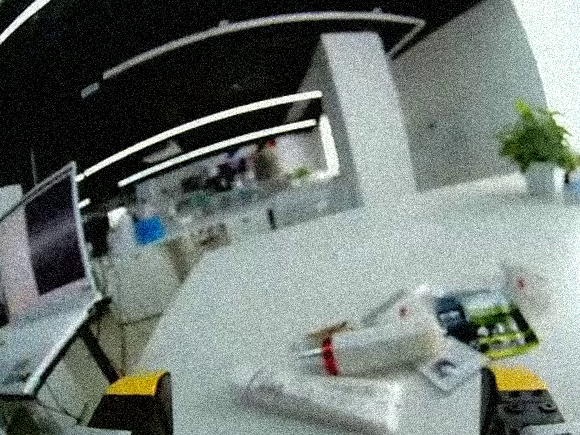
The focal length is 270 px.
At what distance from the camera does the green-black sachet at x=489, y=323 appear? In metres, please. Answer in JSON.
{"estimate_m": 0.24}

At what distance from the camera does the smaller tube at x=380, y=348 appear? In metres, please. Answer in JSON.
{"estimate_m": 0.25}

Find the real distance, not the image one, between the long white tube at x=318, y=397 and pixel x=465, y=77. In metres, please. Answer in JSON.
{"estimate_m": 3.05}

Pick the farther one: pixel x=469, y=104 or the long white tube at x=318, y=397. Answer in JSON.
{"estimate": "pixel x=469, y=104"}

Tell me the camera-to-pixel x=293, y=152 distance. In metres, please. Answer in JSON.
{"estimate_m": 5.20}

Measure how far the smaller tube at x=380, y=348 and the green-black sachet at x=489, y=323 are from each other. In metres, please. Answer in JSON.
{"estimate_m": 0.15}

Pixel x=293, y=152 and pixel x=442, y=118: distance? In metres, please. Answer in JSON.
{"estimate_m": 3.05}

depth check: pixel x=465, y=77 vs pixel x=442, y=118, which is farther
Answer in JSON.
{"estimate": "pixel x=442, y=118"}

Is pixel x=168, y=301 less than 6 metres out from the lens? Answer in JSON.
{"estimate": true}

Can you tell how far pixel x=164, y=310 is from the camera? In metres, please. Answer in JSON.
{"estimate_m": 2.51}

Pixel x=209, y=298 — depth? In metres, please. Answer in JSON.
{"estimate_m": 0.60}

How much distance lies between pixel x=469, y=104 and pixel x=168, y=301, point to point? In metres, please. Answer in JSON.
{"estimate_m": 3.69}

